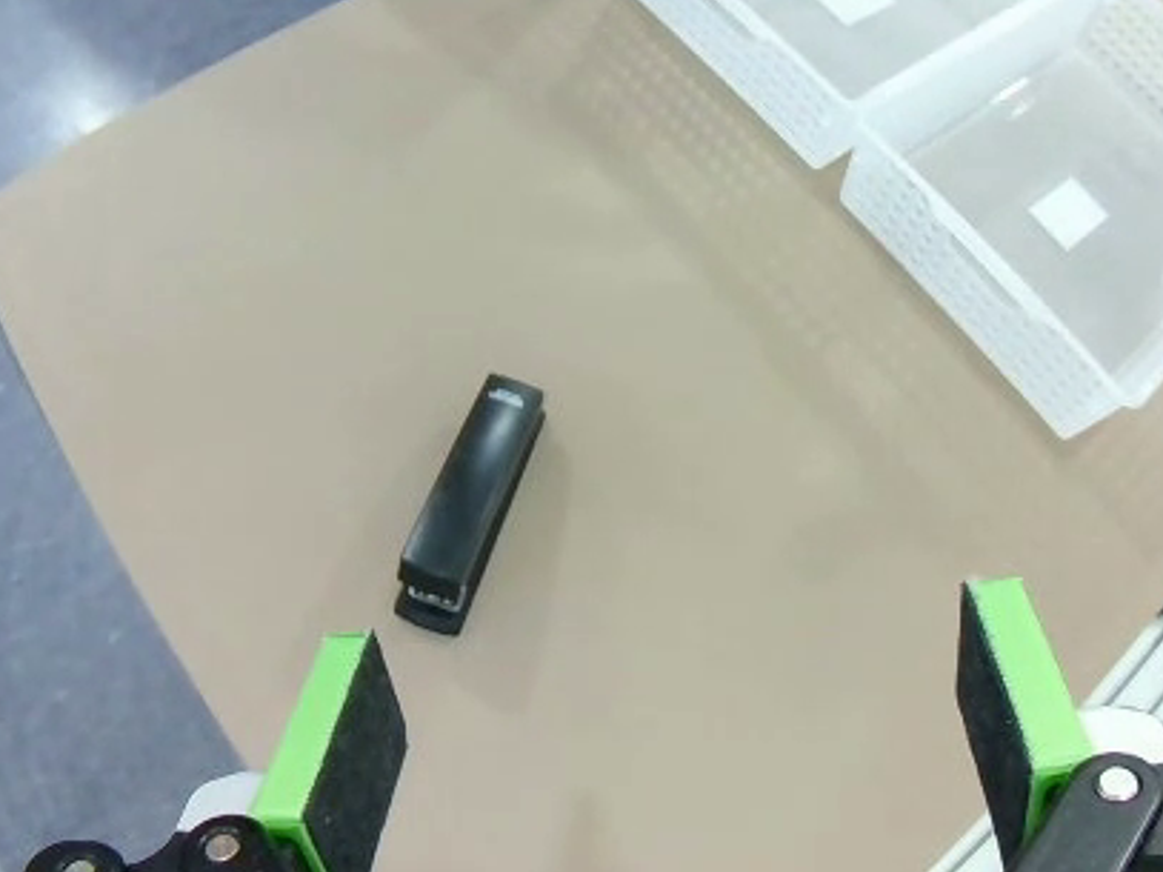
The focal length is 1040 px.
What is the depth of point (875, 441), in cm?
52.6
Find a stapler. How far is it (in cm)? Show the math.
Location: (472, 501)
Endpoints: (418, 624), (515, 382)
Span in pixels = sqrt((515 - 418)^2 + (624 - 382)^2) = 261 px
Physical span: about 11.9 cm
Depth = focal length * physical span / span in pixels = 1040 * 11.9 / 261 = 47.4 cm
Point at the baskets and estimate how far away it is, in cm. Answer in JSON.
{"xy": [1081, 201], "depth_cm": 61.1}
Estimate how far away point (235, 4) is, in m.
1.86
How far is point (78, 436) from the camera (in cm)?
49.1
